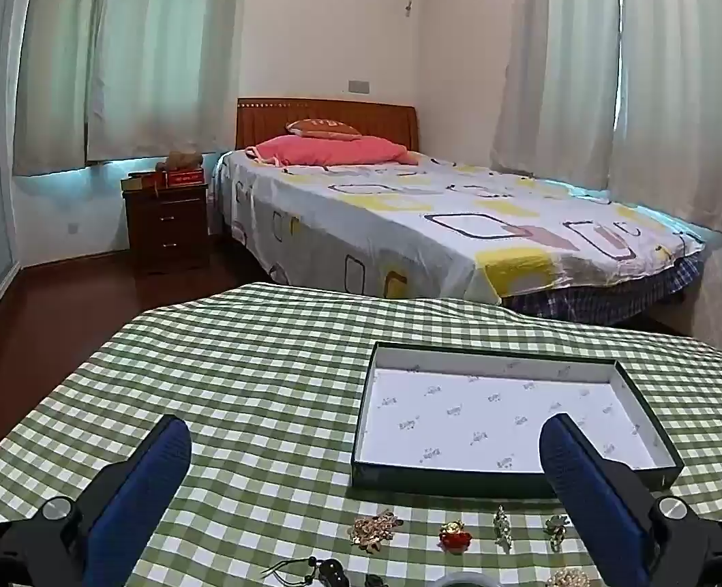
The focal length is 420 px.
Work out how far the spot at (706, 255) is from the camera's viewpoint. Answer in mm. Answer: ~1385 millimetres
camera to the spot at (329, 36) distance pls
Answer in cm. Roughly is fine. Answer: ~249 centimetres
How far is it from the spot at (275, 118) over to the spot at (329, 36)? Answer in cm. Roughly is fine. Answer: ~73 centimetres
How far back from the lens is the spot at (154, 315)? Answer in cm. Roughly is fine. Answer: ~62 centimetres
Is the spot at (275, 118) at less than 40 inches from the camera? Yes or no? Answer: no
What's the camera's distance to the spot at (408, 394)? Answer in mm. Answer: ~474 millimetres
